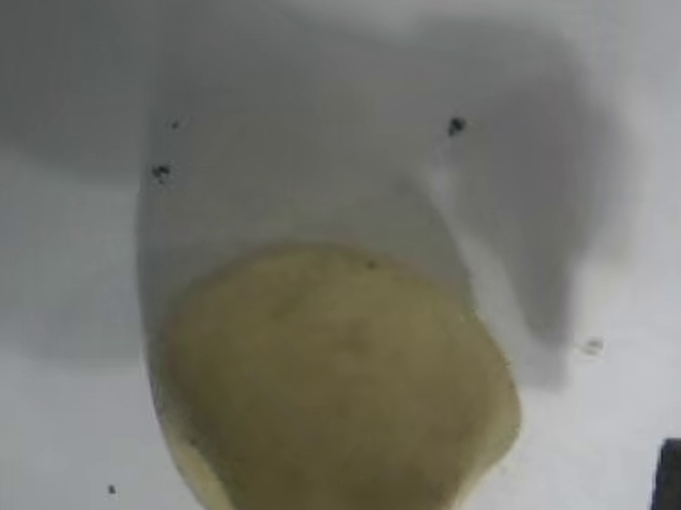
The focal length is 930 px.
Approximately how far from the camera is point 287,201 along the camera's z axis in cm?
15.8

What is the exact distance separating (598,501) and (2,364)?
115mm

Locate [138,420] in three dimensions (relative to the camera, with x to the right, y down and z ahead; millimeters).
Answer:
(-38, 31, 173)

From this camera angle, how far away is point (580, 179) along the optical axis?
0.161 meters

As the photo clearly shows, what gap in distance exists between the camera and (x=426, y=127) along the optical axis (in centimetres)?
15.5

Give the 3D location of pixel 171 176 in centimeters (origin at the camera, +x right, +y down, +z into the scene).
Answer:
(-2.9, -1.3, 15.7)

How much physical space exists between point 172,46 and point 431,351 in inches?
2.54

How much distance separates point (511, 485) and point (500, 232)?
0.051m

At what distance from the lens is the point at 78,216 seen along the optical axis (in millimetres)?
159

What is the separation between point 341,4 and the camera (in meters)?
0.149

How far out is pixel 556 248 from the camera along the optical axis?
16.5 cm

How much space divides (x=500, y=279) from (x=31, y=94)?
0.086m

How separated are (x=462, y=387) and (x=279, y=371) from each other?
0.028 meters

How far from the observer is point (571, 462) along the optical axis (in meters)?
0.177

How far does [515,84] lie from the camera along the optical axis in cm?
15.3

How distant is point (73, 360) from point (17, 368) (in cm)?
1.1

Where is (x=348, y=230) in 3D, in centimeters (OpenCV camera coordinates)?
(0.1, -0.4, 16.0)

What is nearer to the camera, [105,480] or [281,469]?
[281,469]

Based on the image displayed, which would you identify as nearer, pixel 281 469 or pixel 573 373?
pixel 281 469

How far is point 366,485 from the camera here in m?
0.125
